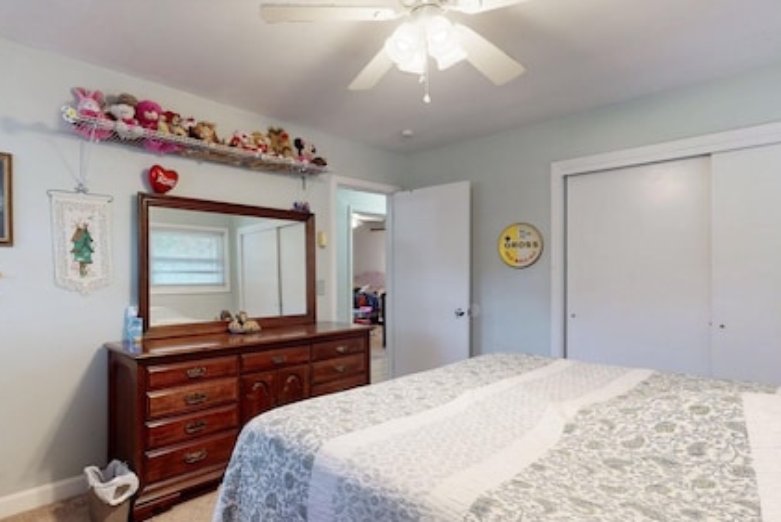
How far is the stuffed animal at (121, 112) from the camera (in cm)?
241.8
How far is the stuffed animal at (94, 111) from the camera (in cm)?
235.0
